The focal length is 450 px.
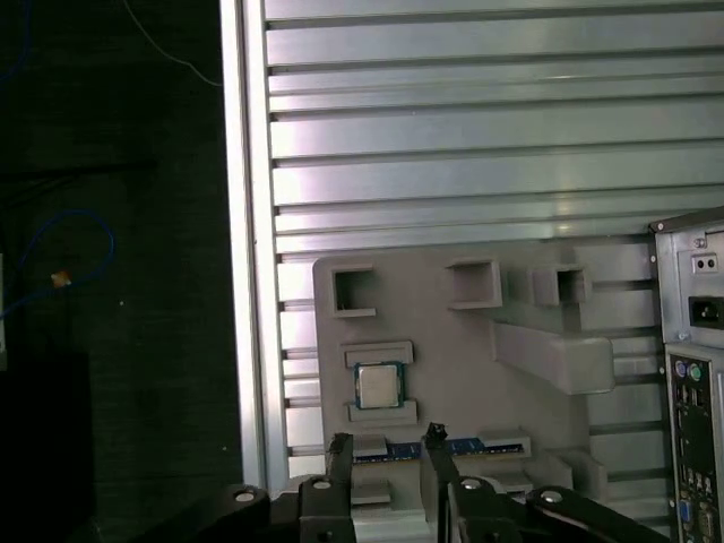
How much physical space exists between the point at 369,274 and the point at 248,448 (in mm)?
176

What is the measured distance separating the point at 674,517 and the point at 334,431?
29.2 centimetres

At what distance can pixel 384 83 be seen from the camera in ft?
1.256

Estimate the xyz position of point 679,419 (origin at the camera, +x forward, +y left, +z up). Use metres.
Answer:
(0.359, -0.258, -0.114)

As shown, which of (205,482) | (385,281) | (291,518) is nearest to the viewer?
(291,518)

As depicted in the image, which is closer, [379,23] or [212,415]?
[379,23]

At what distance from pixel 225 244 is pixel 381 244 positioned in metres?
0.947

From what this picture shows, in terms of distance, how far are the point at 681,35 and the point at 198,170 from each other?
3.710ft

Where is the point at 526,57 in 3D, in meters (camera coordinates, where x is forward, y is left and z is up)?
(0.386, -0.144, 0.192)

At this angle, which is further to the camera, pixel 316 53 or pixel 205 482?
pixel 205 482

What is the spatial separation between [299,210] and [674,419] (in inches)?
13.90

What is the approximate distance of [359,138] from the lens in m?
0.381

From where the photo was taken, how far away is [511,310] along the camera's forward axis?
371mm

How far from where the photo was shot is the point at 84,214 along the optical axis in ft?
4.054

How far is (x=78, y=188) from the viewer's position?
123.9cm

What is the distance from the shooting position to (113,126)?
1.250 meters

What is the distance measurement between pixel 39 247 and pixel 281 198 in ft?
3.879

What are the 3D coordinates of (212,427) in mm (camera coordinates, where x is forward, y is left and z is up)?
(1226, 407, -410)

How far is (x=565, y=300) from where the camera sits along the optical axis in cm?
36.1

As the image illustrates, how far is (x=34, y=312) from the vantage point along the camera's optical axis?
1.220 m

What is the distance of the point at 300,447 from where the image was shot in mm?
373

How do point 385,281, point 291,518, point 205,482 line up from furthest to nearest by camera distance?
point 205,482
point 385,281
point 291,518

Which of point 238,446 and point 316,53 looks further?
point 238,446
